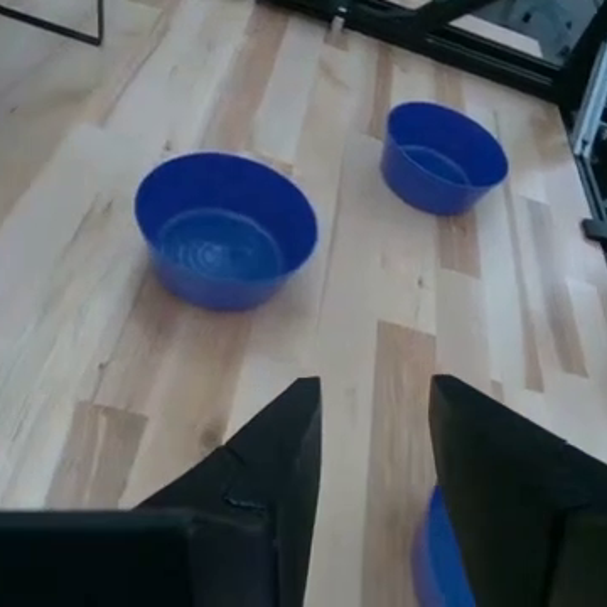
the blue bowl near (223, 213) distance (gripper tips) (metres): 0.339
